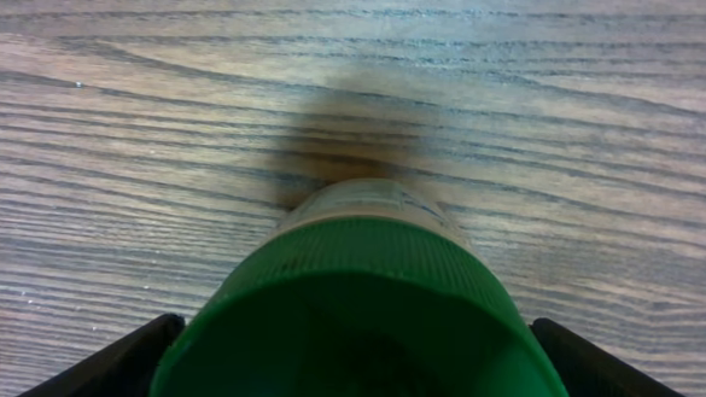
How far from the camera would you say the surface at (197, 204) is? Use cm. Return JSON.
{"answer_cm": 14.0}
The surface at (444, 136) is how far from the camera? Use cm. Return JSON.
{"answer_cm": 13.0}
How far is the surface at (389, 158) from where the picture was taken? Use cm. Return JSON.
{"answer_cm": 13.2}
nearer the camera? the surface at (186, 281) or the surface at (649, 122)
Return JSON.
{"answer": "surface at (649, 122)"}
